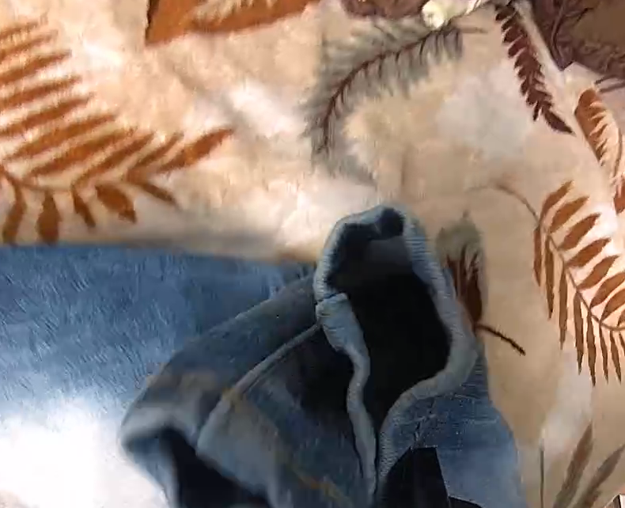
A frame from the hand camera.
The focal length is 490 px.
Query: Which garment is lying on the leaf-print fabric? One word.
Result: Jeans
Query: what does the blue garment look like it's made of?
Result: It looks like it's made of denim.
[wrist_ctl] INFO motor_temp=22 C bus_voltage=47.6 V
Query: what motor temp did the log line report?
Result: 22 C
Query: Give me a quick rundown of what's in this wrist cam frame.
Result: A blue denim garment, apparently jeans, lies crumpled with an open leg end facing up. Under it is a cream fabric printed with brown and grey leaves and fronds. There's a bright white patch of light on the denim at the lower left.
Query: How far are the cream leaf-patterned blanket at pixel <122, 96> and the spot at <90, 50> from each other? Tell me briefly.
Result: 38mm
